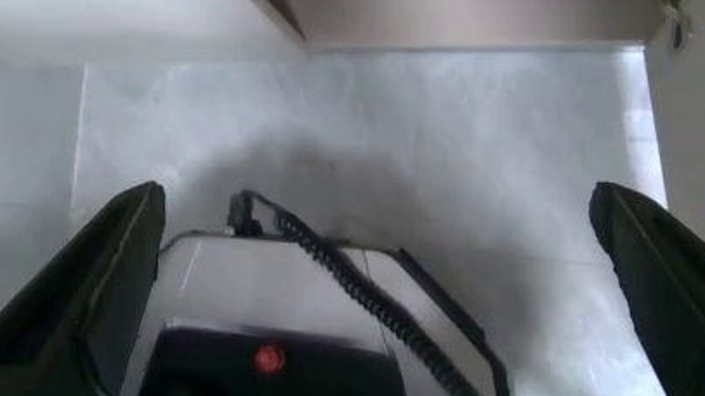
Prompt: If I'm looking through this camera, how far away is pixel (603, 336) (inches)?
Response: 28.0

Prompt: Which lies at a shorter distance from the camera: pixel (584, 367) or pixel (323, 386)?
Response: pixel (323, 386)

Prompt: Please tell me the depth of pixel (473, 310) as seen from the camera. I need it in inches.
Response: 29.7

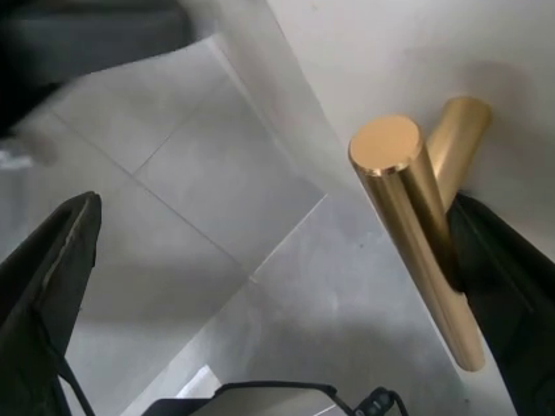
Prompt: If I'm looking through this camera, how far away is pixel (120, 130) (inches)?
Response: 22.1

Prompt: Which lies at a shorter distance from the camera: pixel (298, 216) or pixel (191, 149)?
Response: pixel (191, 149)

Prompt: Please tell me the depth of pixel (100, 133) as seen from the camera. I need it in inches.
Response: 21.6

